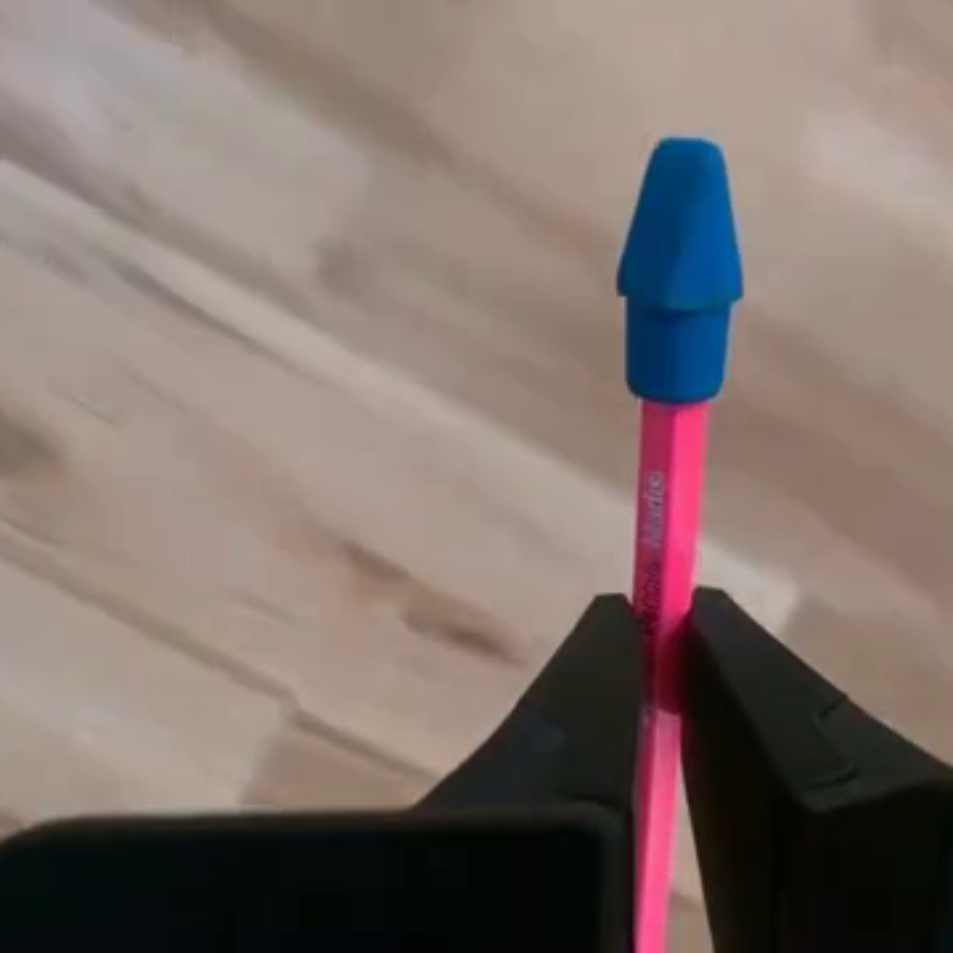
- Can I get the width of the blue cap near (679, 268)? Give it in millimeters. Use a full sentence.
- The true width of the blue cap near (679, 268) is 13 mm.
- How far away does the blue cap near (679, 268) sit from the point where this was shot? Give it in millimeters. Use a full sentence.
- Relative to the camera, the blue cap near (679, 268) sits at a depth of 87 mm.
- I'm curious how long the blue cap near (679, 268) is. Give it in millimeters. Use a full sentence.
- Taking its longest dimension, the blue cap near (679, 268) measures about 27 mm.
